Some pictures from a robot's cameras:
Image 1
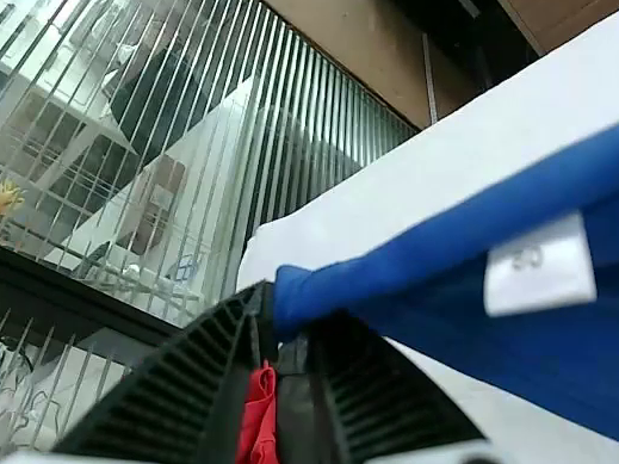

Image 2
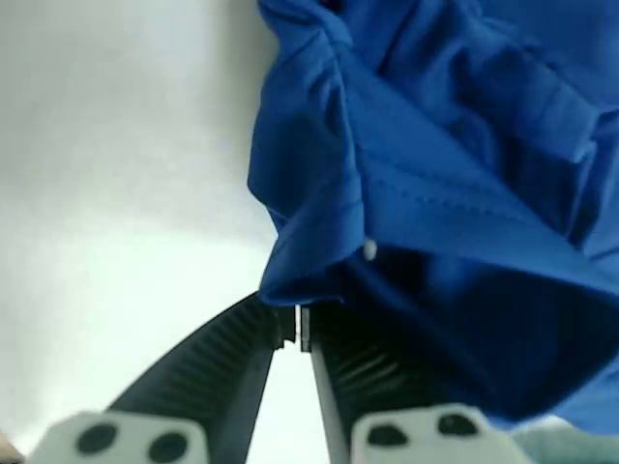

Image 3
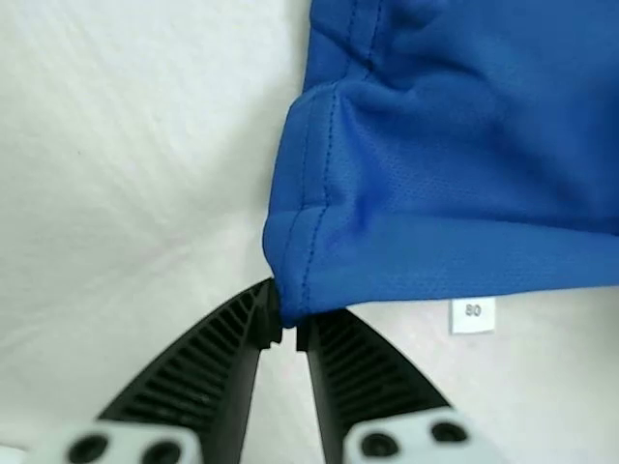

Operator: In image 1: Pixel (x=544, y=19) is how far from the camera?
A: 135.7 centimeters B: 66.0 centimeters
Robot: A
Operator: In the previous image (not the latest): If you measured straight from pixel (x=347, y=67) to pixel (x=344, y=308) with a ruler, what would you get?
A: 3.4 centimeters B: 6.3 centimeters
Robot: B
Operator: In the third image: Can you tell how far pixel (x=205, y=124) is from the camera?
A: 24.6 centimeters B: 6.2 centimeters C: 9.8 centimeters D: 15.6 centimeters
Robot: D
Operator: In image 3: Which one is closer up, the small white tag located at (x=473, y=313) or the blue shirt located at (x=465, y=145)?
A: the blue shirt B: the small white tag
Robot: A
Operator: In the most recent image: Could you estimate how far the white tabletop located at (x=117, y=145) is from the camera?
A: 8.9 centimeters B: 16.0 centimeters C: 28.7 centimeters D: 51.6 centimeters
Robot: B
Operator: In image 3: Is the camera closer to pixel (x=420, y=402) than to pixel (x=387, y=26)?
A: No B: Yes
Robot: B
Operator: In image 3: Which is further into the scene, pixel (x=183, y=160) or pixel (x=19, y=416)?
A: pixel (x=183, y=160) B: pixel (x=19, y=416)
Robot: B
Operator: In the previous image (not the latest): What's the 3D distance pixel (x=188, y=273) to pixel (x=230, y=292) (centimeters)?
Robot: 1.5 centimeters.
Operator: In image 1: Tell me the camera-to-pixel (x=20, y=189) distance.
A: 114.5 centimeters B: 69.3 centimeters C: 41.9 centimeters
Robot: B
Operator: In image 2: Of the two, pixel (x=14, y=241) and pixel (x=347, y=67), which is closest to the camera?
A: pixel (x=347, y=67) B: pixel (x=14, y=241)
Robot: A
